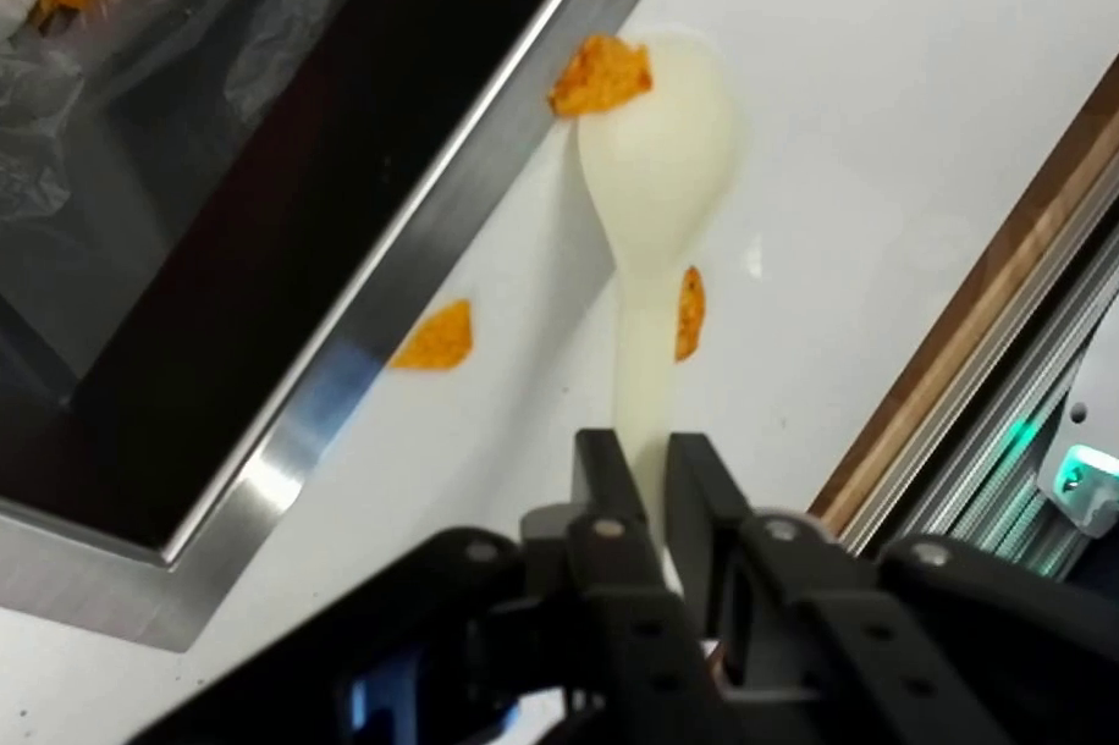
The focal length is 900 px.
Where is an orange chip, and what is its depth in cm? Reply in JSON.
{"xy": [600, 76], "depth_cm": 19.2}
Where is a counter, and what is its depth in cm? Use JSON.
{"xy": [847, 116], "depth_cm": 25.2}
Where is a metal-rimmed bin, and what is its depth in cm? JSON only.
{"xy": [422, 252], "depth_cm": 18.4}
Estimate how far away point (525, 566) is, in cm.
12.4
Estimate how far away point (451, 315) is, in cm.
19.4
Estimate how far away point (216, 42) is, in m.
0.370
